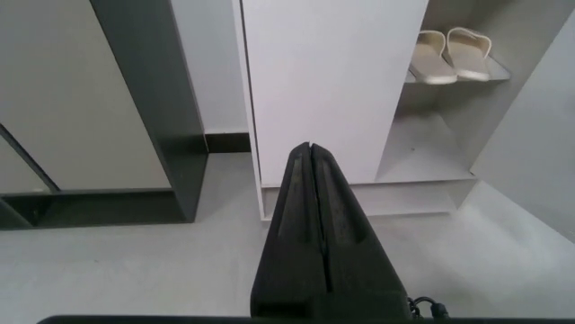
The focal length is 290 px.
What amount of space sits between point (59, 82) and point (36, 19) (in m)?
0.10

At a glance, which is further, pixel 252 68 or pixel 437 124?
pixel 437 124

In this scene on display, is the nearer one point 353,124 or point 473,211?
point 353,124

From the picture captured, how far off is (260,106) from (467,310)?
0.60 metres

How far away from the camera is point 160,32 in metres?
0.59

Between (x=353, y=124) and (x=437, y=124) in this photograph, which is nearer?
(x=353, y=124)

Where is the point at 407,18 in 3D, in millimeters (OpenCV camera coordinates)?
(174, -211, 420)

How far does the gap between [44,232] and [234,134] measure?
55.5 centimetres

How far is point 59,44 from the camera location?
42.1 centimetres

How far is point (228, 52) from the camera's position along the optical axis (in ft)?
2.37

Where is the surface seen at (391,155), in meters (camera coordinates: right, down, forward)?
(0.257, -0.026, 0.723)

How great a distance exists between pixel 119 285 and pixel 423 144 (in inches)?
31.32

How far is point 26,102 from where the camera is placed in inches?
19.14

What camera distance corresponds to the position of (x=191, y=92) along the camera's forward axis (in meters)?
0.79

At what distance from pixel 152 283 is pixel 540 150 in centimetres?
83.3

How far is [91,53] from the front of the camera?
43.3 cm

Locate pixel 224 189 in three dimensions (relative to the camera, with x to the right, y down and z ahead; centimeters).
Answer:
(-17.8, 6.8, 84.6)

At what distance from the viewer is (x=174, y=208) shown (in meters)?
0.77

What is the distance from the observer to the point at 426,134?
0.77m

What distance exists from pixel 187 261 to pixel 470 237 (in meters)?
0.70

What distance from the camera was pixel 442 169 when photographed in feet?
2.27
